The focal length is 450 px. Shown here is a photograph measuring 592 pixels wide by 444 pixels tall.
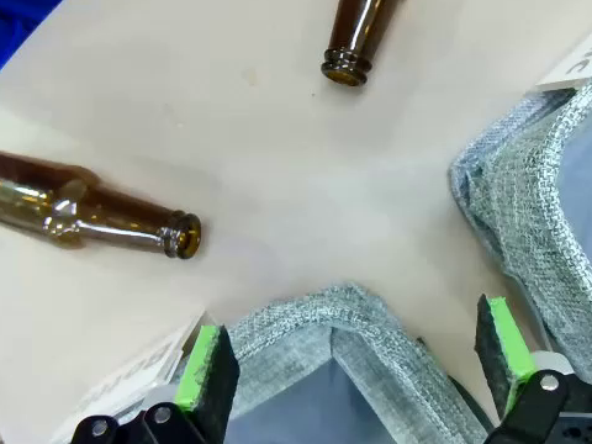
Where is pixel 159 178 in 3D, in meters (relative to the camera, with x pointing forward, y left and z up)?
(0.287, 0.091, 0.028)

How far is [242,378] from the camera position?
257mm

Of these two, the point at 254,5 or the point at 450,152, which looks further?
the point at 254,5

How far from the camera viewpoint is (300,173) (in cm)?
26.5

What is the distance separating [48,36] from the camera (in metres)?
0.324

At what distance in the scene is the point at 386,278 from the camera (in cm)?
25.0

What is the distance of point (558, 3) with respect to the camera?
0.231 m

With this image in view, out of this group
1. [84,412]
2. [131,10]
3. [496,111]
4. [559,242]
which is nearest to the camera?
[559,242]

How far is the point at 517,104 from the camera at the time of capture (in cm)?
23.5

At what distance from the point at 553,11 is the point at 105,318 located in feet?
1.207

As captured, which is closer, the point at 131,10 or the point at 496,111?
the point at 496,111

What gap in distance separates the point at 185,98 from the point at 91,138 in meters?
0.082

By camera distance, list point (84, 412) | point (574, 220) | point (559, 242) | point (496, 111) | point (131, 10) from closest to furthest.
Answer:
point (559, 242) < point (574, 220) < point (496, 111) < point (84, 412) < point (131, 10)

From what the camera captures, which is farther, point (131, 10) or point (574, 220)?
point (131, 10)

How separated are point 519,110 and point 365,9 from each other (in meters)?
0.107

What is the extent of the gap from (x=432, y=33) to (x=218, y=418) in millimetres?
242

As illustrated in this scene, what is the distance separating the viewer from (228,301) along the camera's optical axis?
271 millimetres

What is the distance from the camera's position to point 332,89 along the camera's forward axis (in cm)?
26.3

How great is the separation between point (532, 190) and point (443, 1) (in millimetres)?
178

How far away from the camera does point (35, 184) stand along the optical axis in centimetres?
25.9

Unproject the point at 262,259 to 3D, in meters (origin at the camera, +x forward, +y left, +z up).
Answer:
(0.267, 0.020, -0.023)

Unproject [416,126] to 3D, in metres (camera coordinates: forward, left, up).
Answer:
(0.250, -0.070, 0.056)

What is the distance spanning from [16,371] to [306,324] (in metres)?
0.288
